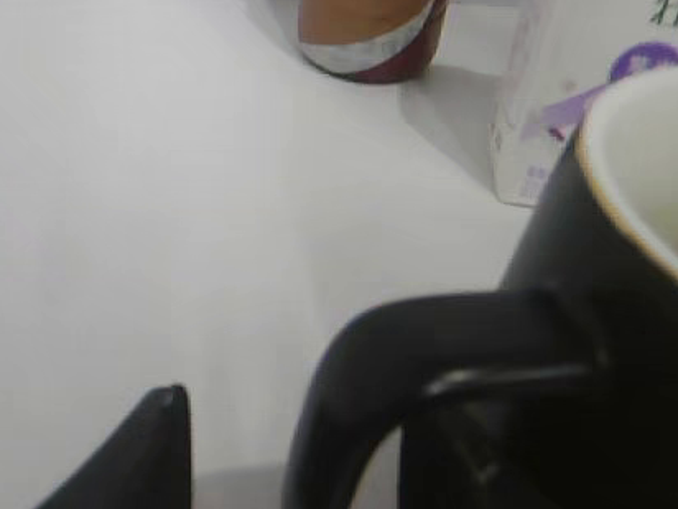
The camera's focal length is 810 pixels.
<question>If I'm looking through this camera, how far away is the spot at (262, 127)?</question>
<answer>10.7 inches</answer>
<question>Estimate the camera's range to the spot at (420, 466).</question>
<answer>4.2 inches</answer>
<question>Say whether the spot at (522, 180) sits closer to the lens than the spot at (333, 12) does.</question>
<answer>Yep</answer>
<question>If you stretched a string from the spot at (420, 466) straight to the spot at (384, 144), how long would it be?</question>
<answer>7.0 inches</answer>
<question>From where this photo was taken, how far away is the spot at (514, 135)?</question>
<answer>9.7 inches</answer>
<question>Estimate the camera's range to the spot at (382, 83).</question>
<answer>12.2 inches</answer>
